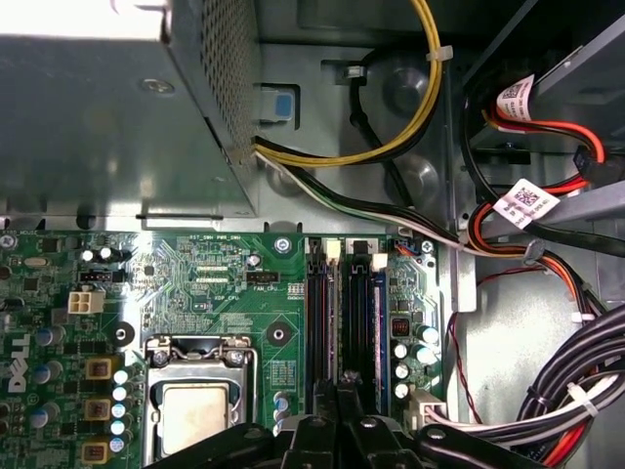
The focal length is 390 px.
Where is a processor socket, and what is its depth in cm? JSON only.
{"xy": [193, 407], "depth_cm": 17.7}
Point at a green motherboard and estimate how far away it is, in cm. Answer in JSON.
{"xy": [104, 312], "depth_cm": 18.5}
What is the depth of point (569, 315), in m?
0.216
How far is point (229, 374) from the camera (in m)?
0.180
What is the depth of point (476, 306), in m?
0.211
